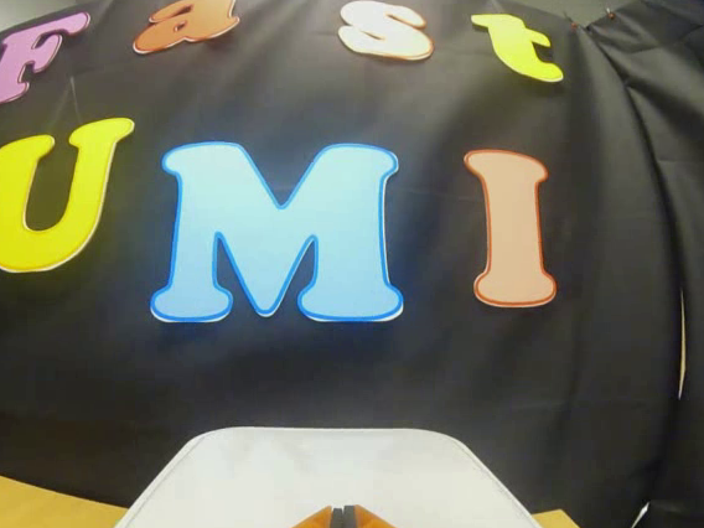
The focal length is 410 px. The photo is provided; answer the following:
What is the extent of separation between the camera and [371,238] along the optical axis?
558mm

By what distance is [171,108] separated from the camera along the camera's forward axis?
1.860 ft

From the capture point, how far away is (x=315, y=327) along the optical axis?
1.732 ft

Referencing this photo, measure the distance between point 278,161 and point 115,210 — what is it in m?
0.258

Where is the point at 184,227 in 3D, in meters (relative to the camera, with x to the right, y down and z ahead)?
(-0.234, -0.067, 0.523)

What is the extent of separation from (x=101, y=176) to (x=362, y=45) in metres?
0.525

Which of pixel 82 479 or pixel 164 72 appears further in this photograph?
pixel 164 72

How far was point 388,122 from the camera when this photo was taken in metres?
0.611

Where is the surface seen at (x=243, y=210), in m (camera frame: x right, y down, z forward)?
(-0.150, -0.090, 0.538)

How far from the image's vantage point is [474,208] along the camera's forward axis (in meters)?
0.603

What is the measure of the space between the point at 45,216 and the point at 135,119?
23.1 centimetres

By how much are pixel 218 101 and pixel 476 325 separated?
58.0cm

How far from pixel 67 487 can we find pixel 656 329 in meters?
1.135

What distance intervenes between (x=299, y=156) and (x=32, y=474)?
0.754 m

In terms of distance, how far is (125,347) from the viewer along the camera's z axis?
1.599 feet

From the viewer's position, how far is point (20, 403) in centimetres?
43.6

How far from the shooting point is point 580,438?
1.820ft

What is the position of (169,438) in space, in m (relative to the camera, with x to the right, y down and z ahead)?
(-0.268, 0.274, 0.474)

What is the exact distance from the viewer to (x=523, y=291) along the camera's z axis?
23.26 inches
